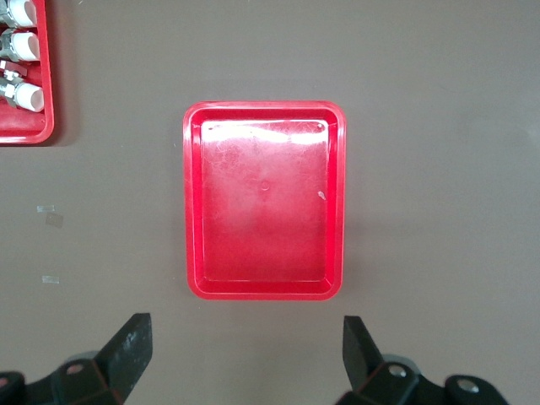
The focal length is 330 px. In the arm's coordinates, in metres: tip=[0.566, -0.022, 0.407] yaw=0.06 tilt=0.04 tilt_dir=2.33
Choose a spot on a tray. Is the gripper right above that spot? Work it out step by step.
Tray: pixel (265, 160)
Spot straight below the gripper: (270, 218)
Gap right in the picture ≈ -0.007 m
Gap up in the picture ≈ 0.101 m
Picture right, in the arm's axes = (cos(yaw), sin(yaw)) = (cos(0.06), sin(0.06)) = (0.998, 0.060)
Picture up, in the arm's axes = (-sin(yaw), cos(yaw)) = (-0.060, 0.998)
Move = gap right · picture right + gap up · picture up = -0.007 · (0.998, 0.060) + 0.101 · (-0.060, 0.998) = (-0.013, 0.100) m
New position = tip + move = (0.566, -0.022) + (-0.013, 0.100) = (0.553, 0.078) m
Length of the move = √((-0.013)² + 0.100²) = 0.101 m
Lined up (within 0.02 m)? 0.101 ≥ 0.02, so no
